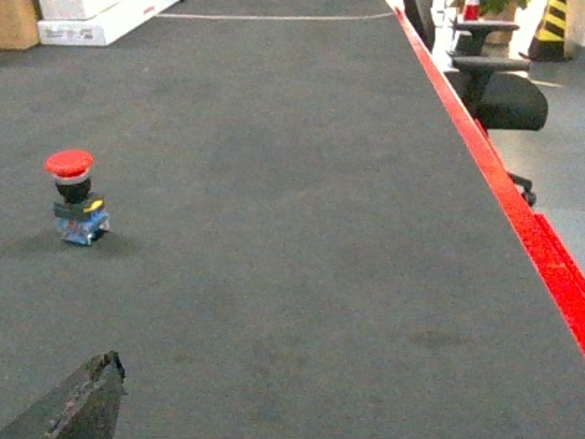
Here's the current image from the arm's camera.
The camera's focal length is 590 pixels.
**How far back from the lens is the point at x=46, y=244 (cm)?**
Approx. 53.2 centimetres.

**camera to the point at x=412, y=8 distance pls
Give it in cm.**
Approx. 189.2 centimetres.

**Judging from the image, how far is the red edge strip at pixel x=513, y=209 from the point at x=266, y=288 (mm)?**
Approx. 288 millimetres.

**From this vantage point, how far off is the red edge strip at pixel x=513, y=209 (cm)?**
Approx. 60.4 centimetres.

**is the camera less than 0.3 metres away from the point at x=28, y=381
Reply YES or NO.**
NO.

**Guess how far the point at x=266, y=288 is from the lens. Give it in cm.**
Approx. 47.6 centimetres.

